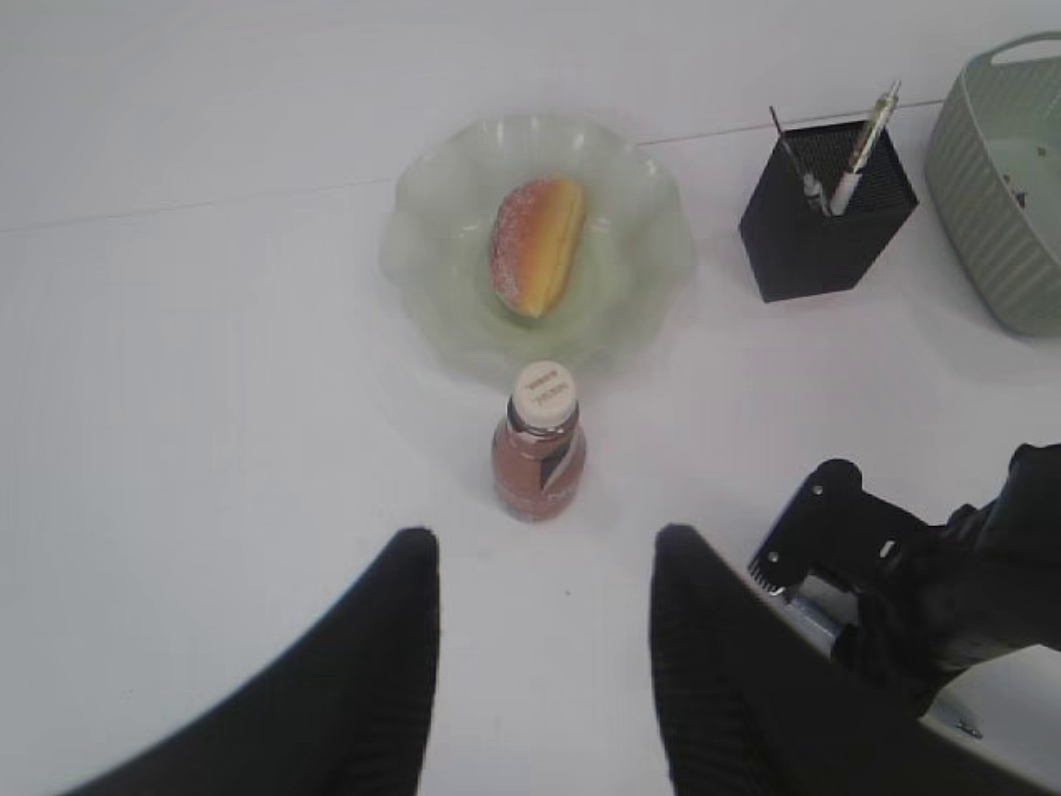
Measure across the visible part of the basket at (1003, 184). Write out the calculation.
Physical size ~ 20.0 cm
Opposite edges: (993, 48), (993, 315)
Size in the image = 315 - 48 = 267 px
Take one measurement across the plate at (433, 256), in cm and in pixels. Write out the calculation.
Physical size ~ 21.4 cm
Opposite edges: (417, 322), (660, 167)
Size in the image = sqrt((660 - 417)**2 + (322 - 167)**2) = 288 px
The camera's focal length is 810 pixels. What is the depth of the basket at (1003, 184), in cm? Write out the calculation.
Depth = focal length * physical size / size in the image = 810 * 20.0 / 267 = 60.7 cm
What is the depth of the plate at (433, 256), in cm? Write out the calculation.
Depth = focal length * physical size / size in the image = 810 * 21.4 / 288 = 60.2 cm
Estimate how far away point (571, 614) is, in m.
0.52
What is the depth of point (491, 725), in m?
0.49
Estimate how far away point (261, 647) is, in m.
0.51
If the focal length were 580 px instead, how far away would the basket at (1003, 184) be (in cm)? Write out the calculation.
Depth = focal length * physical size / size in the image = 580 * 20.0 / 267 = 43.4 cm
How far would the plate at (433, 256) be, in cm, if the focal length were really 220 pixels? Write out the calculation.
Depth = focal length * physical size / size in the image = 220 * 21.4 / 288 = 16.3 cm
